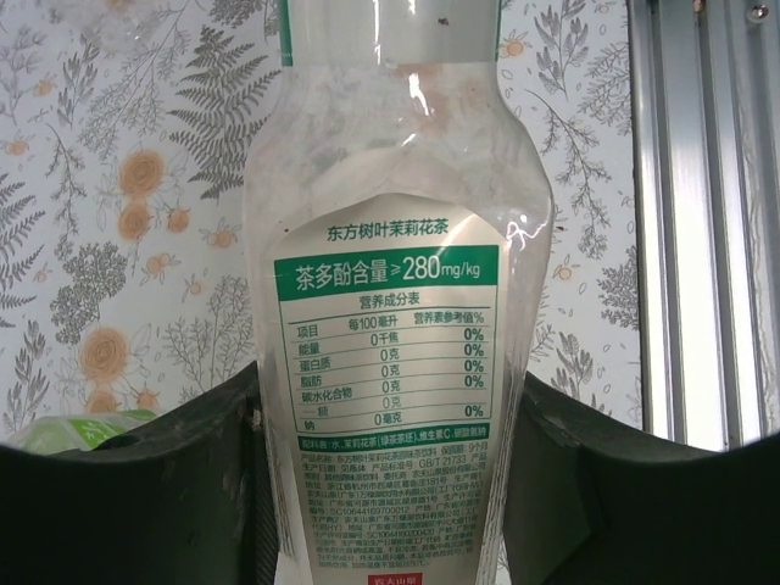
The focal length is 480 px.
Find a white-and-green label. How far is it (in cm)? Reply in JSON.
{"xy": [391, 283], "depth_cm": 8.4}
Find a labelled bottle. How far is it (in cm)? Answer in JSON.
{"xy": [399, 194], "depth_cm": 8.1}
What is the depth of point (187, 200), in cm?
37.3
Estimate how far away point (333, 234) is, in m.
0.081
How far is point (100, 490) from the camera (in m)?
0.049
